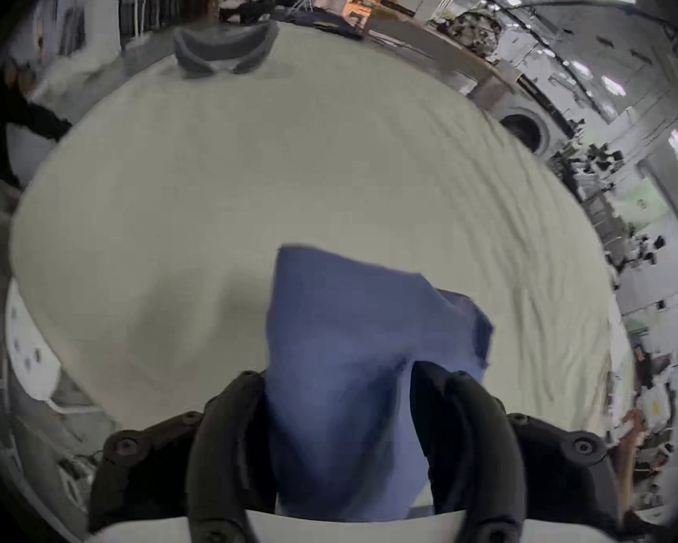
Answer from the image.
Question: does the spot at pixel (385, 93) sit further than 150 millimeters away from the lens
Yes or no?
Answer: Yes

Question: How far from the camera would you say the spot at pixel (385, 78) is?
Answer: 388 millimeters

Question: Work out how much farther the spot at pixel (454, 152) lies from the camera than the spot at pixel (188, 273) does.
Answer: 189 millimeters

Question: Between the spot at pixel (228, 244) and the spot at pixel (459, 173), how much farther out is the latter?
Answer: 150 millimeters

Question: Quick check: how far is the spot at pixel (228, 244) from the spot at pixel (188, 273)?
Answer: 43 millimeters

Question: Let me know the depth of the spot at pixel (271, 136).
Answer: 231 millimeters

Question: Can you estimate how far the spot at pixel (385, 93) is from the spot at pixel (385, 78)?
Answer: 95 millimeters

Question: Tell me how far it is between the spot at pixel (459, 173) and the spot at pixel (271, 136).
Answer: 307 millimeters

